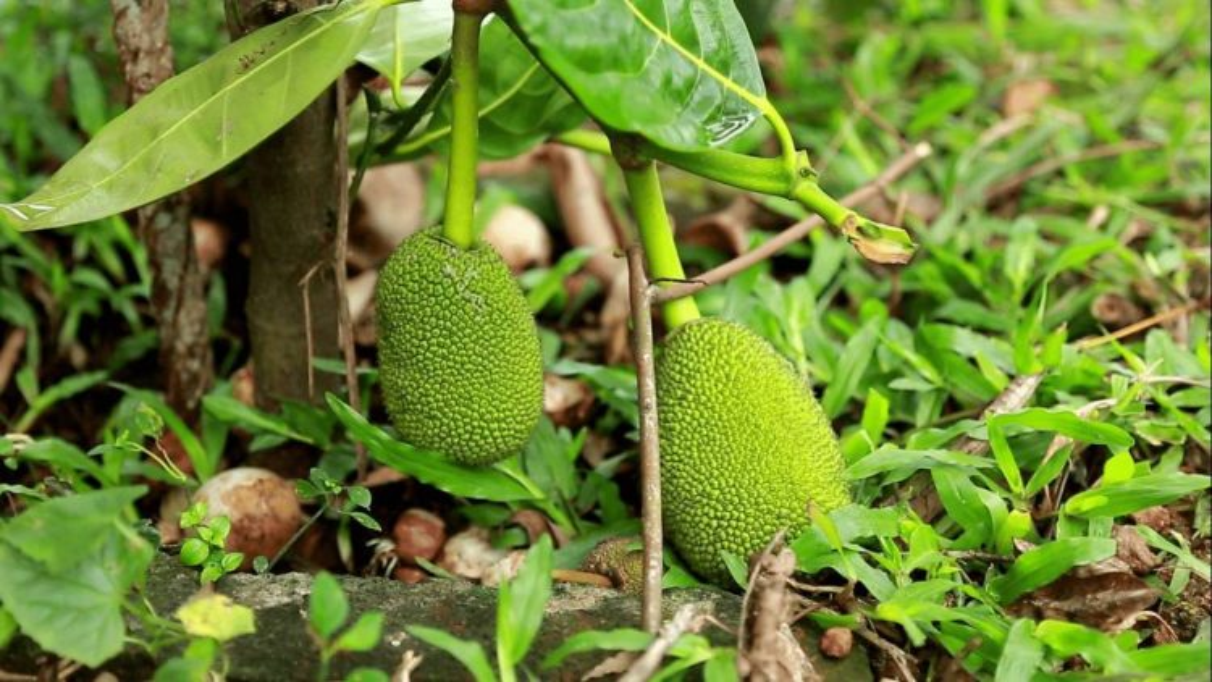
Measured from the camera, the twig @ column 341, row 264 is 40.5 inches away.
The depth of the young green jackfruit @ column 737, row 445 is 36.5 inches.
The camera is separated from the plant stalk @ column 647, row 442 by 35.9 inches.
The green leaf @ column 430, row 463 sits 39.0 inches from the camera.
